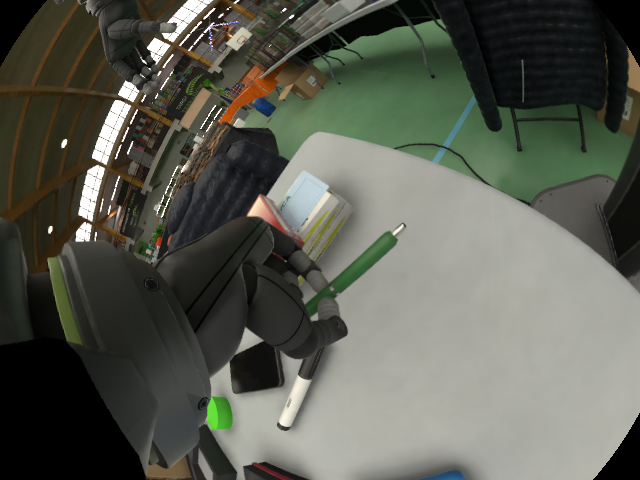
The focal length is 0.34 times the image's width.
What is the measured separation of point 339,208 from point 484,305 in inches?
7.29

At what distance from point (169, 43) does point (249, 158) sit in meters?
19.127

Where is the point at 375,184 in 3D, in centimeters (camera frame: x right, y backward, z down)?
(6.8, -25.6, -6.8)

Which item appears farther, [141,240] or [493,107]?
[141,240]

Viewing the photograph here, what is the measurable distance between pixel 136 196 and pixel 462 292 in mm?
19778

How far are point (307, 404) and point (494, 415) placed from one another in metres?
0.194

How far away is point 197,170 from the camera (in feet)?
7.786

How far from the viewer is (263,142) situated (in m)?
2.093

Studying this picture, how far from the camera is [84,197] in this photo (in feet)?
34.343

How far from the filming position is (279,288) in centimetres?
7.8

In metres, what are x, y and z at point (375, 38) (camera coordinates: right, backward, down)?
(0.829, -2.215, -3.011)

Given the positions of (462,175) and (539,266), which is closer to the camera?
(539,266)

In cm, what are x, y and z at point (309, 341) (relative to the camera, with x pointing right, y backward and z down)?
(-0.5, -8.8, 4.4)

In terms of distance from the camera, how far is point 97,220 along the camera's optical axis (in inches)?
468.83

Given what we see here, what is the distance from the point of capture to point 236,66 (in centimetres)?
1358.1

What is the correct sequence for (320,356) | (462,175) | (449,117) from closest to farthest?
1. (462,175)
2. (320,356)
3. (449,117)

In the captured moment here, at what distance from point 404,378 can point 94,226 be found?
23033 mm

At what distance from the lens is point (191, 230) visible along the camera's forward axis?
663 mm

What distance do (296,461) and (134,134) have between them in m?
20.139

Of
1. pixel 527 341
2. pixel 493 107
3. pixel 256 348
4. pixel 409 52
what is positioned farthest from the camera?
pixel 409 52

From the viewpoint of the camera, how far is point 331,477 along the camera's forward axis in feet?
0.447

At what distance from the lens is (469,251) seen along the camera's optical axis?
152 mm
